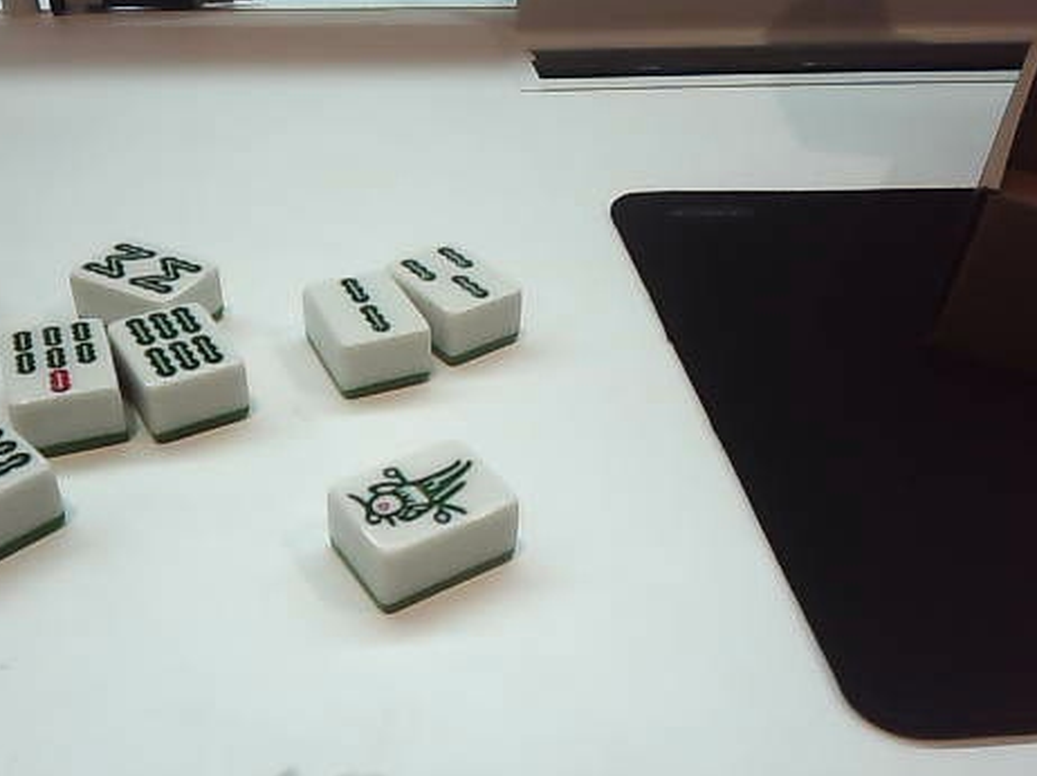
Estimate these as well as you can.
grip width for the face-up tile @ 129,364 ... 3.5 cm.
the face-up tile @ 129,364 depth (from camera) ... 32.0 cm.
